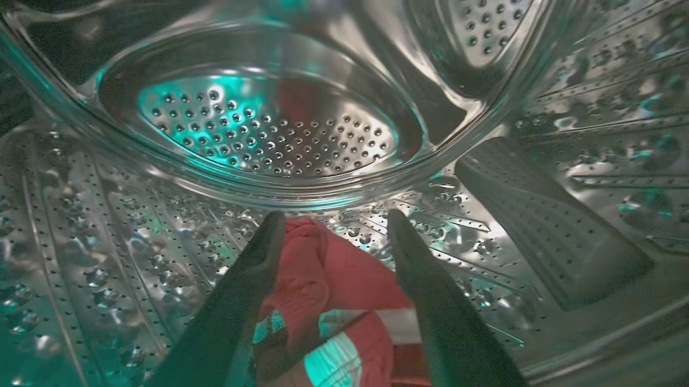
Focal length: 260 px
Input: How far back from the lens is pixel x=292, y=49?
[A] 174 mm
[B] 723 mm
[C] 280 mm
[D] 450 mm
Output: [C]
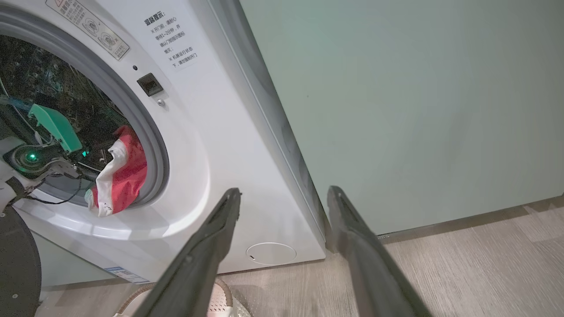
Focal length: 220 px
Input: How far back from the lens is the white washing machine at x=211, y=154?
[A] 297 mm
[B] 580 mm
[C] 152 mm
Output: [A]
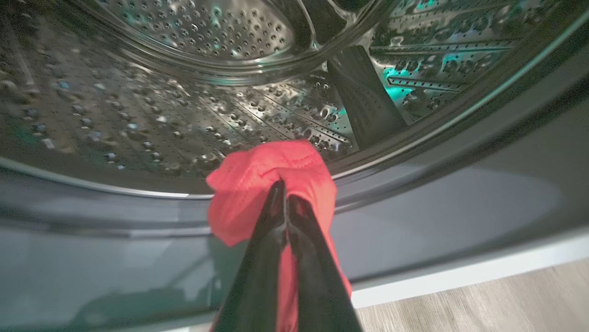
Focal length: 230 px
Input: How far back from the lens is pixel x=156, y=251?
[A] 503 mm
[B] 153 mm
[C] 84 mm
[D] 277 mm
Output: [B]
